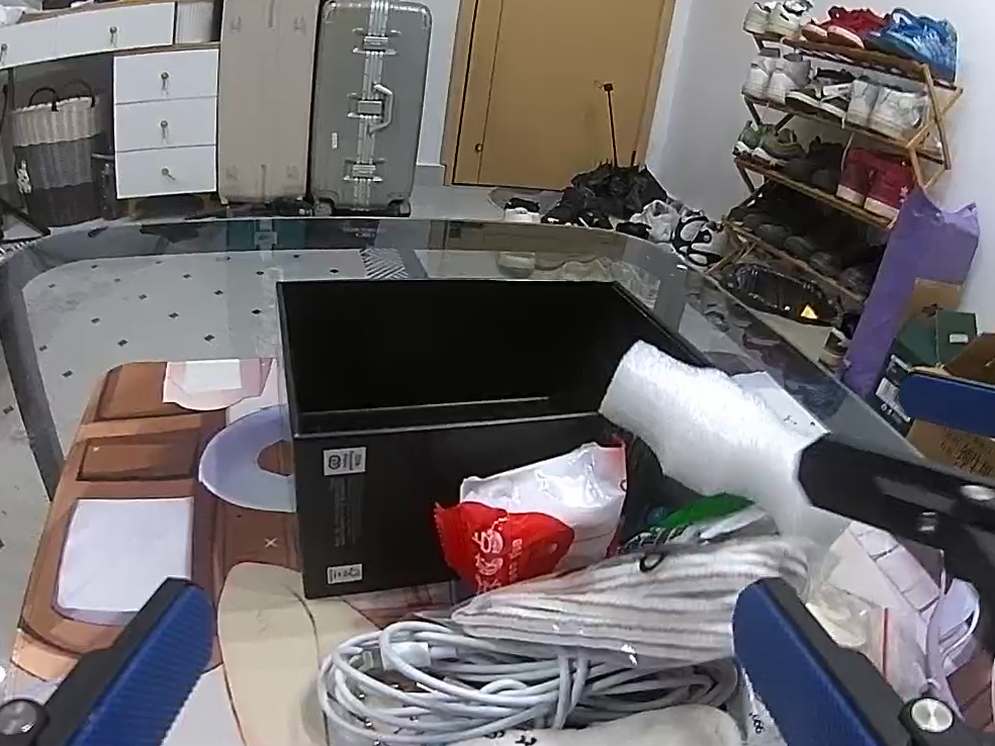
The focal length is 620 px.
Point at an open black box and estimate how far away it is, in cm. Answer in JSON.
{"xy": [438, 377], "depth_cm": 32.0}
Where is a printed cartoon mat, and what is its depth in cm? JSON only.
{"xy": [276, 741], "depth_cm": 16.5}
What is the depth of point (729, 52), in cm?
206.4
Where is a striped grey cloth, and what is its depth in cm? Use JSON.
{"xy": [611, 599], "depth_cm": 15.7}
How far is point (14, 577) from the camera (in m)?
0.210
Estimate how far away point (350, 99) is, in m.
1.744
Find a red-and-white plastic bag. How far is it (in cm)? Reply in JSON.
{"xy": [530, 529], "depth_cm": 18.4}
